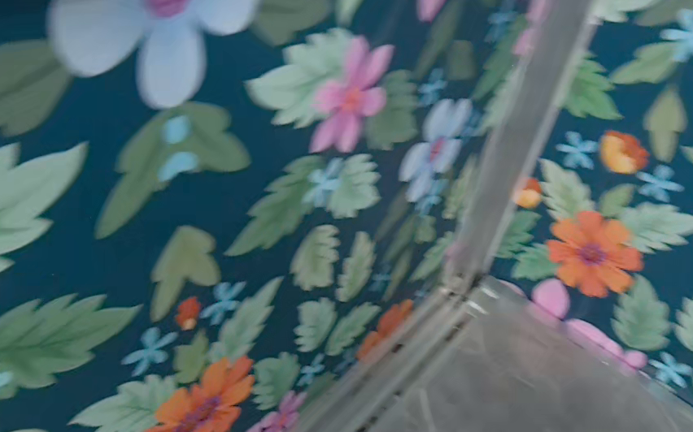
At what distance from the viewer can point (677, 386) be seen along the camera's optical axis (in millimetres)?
549

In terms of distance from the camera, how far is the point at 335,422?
1.632 feet

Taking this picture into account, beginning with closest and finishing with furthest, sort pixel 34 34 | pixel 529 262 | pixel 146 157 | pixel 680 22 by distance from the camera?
1. pixel 34 34
2. pixel 146 157
3. pixel 680 22
4. pixel 529 262

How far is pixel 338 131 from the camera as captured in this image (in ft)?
1.10

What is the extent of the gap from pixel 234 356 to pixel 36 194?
19.8 centimetres

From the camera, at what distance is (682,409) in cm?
53.5

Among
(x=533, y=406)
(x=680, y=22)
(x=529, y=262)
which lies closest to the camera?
(x=680, y=22)

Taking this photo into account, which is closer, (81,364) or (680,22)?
(81,364)

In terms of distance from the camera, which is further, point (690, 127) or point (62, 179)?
point (690, 127)

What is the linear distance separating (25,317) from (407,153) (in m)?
0.29

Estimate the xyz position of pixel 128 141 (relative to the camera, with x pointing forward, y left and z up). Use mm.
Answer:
(217, 88, 27)

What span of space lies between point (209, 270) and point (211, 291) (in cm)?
1.7

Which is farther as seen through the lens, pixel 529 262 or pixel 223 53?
pixel 529 262

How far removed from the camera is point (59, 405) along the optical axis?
25.1 centimetres

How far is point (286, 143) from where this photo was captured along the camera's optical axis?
0.986 feet

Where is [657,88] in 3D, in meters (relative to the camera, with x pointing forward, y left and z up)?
(0.474, -0.255, 0.096)

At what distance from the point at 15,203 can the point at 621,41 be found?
46.9 centimetres

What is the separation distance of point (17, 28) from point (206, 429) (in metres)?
0.29

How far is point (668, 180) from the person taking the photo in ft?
1.62

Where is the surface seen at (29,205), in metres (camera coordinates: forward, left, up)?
(0.194, 0.116, 0.003)

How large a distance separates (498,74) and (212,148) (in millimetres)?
310

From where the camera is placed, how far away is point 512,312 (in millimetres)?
581

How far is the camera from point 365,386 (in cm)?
53.6
